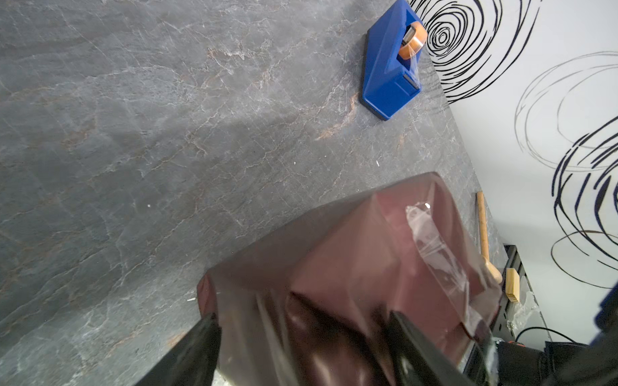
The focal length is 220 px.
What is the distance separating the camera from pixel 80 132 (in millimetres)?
149

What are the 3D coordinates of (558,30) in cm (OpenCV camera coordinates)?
(46.7, -28.5, 43.1)

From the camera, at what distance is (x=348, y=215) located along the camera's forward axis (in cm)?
10.5

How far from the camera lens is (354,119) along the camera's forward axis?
0.321 meters

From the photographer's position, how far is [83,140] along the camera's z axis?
5.89 inches

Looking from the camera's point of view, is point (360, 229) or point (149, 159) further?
point (149, 159)

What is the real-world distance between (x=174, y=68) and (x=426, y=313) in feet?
0.807

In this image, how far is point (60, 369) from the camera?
12.3 cm

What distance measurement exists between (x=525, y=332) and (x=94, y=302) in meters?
0.734

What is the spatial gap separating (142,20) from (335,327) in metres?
0.259

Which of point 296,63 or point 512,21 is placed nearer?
point 296,63

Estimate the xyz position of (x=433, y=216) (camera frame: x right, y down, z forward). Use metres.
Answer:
(0.070, 0.012, 0.128)

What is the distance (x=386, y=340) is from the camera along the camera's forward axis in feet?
0.292

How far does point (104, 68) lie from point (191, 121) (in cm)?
6.5

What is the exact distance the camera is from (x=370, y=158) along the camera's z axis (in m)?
0.325

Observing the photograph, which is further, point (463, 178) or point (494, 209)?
point (494, 209)

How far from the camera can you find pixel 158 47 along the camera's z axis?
0.623 feet
